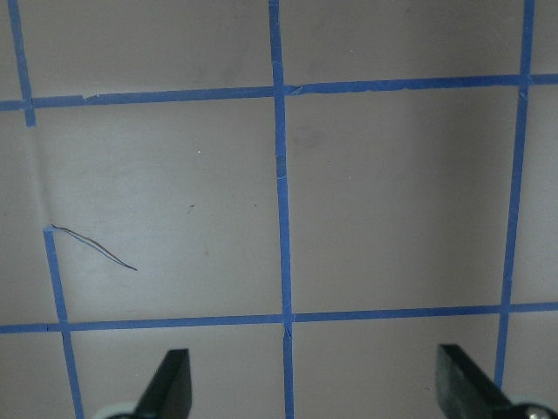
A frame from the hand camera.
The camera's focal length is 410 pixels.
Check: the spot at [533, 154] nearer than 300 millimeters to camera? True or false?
false

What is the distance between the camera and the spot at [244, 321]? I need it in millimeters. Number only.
449

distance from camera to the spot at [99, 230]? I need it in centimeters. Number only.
42.5

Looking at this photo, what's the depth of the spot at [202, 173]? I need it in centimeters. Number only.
41.2

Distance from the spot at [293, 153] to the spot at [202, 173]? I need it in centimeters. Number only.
9.4

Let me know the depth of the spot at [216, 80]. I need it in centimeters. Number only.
39.3

